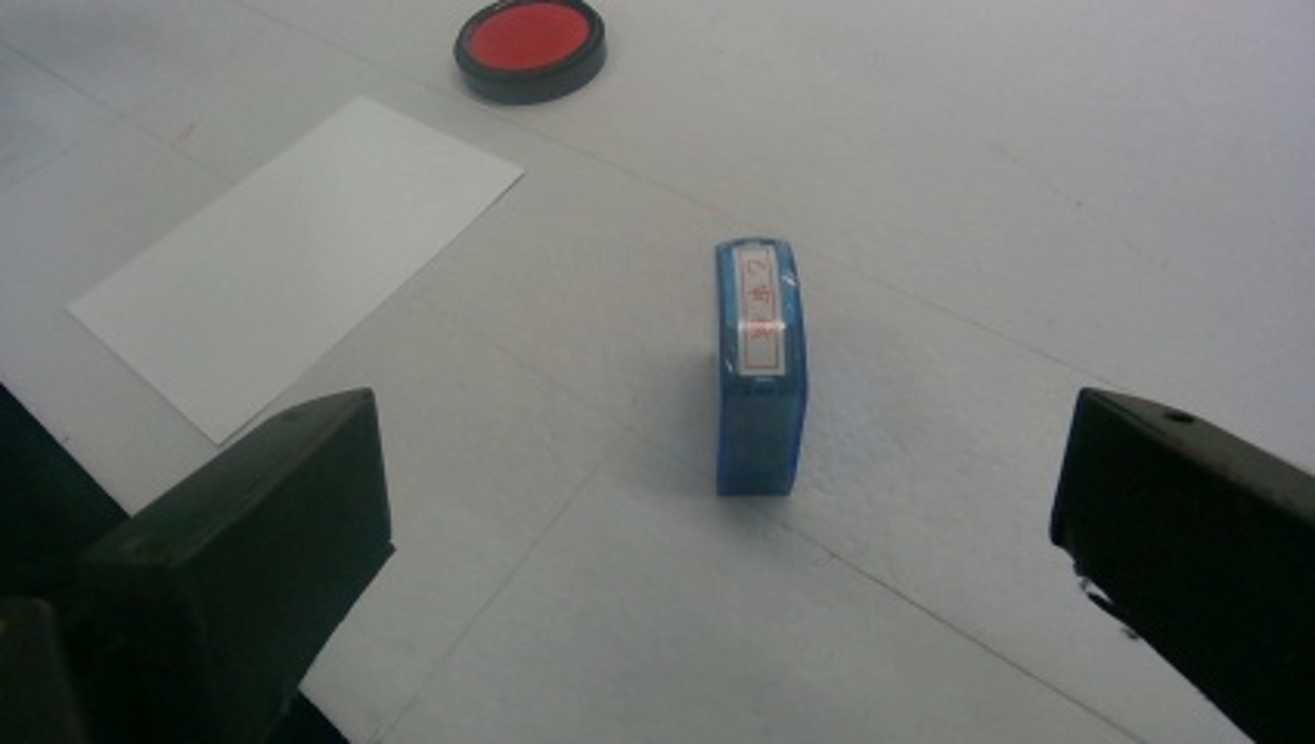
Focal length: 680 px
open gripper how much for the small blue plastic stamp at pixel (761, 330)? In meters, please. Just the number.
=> 0.018
